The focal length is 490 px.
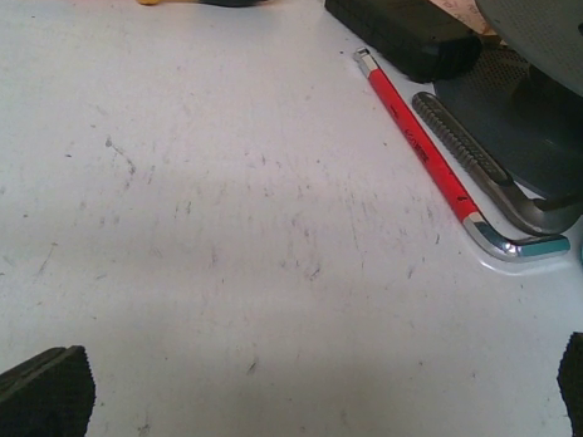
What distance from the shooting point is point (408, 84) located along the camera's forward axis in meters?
0.34

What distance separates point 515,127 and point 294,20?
17.8cm

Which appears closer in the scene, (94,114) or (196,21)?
(94,114)

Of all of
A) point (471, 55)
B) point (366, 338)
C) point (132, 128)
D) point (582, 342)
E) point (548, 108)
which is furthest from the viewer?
point (471, 55)

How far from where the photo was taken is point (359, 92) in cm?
31.7

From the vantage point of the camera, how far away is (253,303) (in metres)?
0.20

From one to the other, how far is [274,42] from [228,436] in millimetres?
260

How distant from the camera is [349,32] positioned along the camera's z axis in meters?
0.37

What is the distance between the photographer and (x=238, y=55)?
312 millimetres

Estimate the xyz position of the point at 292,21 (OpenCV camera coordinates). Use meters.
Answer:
(0.001, -0.148, 0.362)

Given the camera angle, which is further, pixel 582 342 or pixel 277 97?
pixel 277 97

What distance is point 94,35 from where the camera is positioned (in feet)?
0.96

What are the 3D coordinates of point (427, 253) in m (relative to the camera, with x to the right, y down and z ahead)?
(0.067, 0.017, 0.236)

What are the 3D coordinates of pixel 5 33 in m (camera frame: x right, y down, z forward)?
(-0.160, -0.104, 0.274)

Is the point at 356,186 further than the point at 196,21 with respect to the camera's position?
No

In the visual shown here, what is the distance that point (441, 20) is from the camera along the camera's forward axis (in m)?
0.34

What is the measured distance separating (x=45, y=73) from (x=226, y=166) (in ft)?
0.37

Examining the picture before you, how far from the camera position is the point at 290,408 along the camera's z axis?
0.566 ft

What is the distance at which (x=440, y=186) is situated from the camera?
0.878ft

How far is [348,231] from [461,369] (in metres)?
0.08

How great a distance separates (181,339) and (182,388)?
0.02 m

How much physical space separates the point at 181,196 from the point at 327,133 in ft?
0.32

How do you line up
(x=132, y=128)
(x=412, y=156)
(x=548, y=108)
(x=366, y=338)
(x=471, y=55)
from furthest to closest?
(x=471, y=55) > (x=548, y=108) > (x=412, y=156) > (x=132, y=128) > (x=366, y=338)
